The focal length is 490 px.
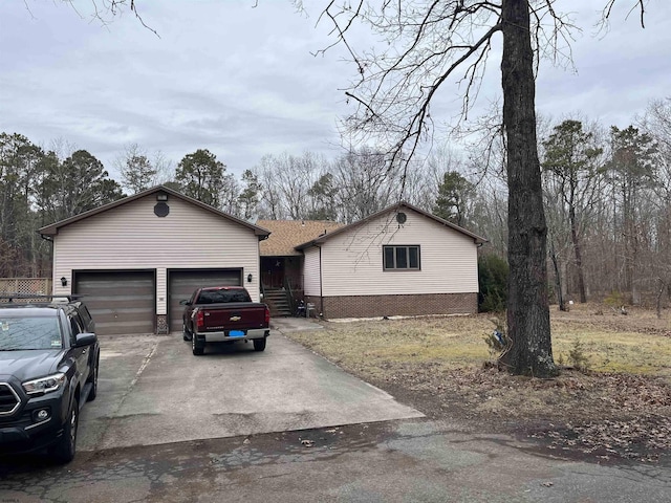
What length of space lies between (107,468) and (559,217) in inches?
1355

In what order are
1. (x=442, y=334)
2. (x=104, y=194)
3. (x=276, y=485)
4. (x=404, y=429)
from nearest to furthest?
(x=276, y=485)
(x=404, y=429)
(x=442, y=334)
(x=104, y=194)

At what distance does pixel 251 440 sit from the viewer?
595 cm

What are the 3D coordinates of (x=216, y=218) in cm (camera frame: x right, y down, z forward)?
(-465, -129, 1933)

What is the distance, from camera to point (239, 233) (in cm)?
1952

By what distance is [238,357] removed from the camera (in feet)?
40.5

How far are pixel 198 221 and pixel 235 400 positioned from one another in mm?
12273

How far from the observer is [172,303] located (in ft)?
61.3

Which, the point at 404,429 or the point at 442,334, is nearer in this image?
the point at 404,429

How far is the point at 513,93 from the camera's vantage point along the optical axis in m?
9.01

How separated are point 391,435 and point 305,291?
2011 centimetres

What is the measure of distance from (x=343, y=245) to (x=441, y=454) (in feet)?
60.3

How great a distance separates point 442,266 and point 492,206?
20713mm

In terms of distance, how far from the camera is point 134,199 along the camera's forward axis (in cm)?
1850

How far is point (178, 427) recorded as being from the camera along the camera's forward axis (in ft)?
21.4

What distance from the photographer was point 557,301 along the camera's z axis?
33.7m

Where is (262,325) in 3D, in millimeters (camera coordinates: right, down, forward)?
(-1830, 1857, 12422)

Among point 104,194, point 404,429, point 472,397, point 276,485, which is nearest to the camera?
point 276,485

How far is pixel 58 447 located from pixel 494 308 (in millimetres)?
22869

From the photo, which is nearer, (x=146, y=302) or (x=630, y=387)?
(x=630, y=387)

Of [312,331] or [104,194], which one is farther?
[104,194]

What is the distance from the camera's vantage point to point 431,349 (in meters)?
13.1

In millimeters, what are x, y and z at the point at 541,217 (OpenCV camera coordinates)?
(3645, -603, 8750)
